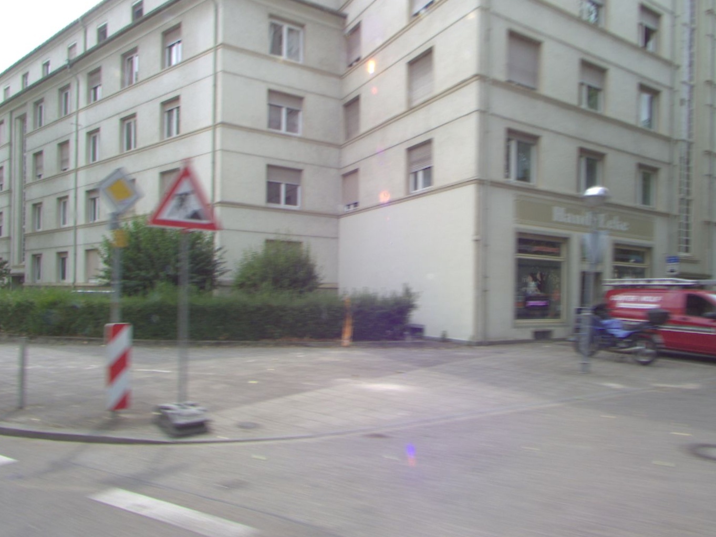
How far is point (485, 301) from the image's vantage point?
15378 millimetres

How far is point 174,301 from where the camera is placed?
14.1m

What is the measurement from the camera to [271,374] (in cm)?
946

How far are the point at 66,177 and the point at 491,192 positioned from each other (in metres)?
25.5

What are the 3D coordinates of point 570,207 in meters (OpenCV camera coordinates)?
(7.33, -2.00, 17.40)

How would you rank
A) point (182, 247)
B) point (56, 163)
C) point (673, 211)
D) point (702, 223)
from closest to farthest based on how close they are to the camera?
point (182, 247)
point (673, 211)
point (702, 223)
point (56, 163)

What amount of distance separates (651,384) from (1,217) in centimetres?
4174

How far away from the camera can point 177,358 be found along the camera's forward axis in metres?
11.4

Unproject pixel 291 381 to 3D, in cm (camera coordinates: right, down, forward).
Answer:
(-112, 184, 877)

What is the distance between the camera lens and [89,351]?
12.9 metres

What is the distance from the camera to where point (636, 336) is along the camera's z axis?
1175cm

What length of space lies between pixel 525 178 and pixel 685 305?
6278 mm

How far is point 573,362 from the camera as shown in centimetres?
1198

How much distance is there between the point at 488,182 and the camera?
15499mm

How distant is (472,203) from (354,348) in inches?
225

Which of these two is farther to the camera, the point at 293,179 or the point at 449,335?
the point at 293,179

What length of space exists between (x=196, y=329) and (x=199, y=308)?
1.90ft

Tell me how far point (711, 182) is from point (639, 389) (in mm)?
18300

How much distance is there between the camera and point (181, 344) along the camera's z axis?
46.0 feet

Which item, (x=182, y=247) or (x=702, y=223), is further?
(x=702, y=223)

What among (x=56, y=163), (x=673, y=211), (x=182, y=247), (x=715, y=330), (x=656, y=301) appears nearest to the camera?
(x=715, y=330)

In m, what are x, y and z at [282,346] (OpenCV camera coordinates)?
(-1.97, 1.98, 13.70)

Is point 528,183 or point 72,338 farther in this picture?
point 528,183
